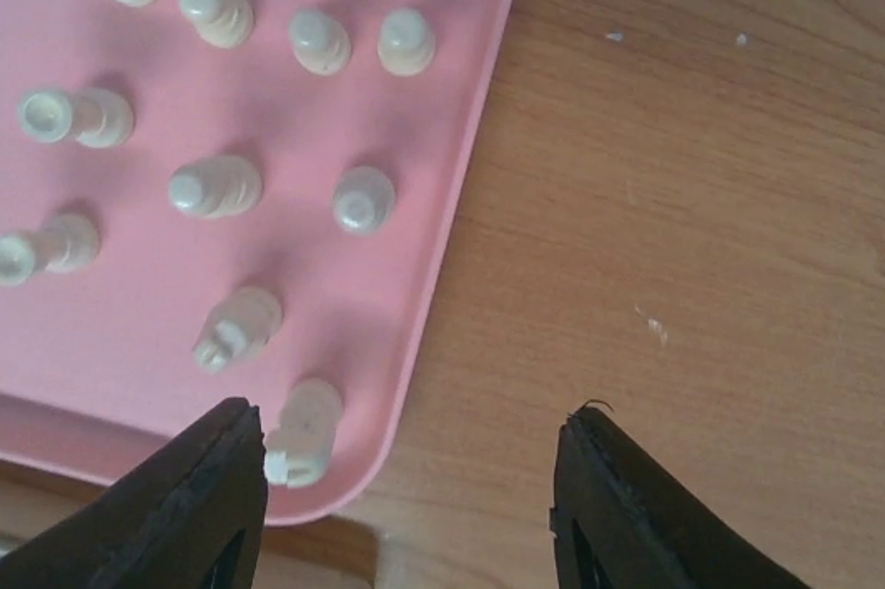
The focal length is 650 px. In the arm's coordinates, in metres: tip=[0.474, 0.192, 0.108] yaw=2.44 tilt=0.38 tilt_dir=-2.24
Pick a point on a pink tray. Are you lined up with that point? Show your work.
Pink tray: pixel (65, 373)
Spot straight below the gripper: (420, 317)
Offset right in the image ≈ -0.104 m
Offset up in the image ≈ -0.021 m
Image right, in the arm's axes = (cos(yaw), sin(yaw)) = (cos(2.44), sin(2.44)) = (-0.764, 0.645)
Image up, in the arm's axes = (-sin(yaw), cos(yaw)) = (-0.645, -0.764)
Move = offset right × image right + offset up × image up = -0.104 × (-0.764, 0.645) + (-0.021) × (-0.645, -0.764) = (0.093, -0.051) m
New position = tip + move = (0.474, 0.192) + (0.093, -0.051) = (0.567, 0.141) m
Length of the move = √(0.093² + (-0.051)²) = 0.106 m
Lined up (within 0.02 m)? 0.106 ≥ 0.02, so no
